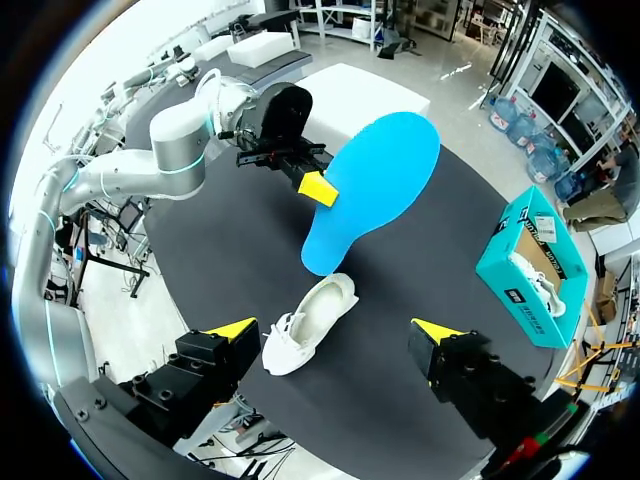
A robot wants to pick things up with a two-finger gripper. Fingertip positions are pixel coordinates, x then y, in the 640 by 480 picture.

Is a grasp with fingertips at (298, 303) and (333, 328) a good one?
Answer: Yes

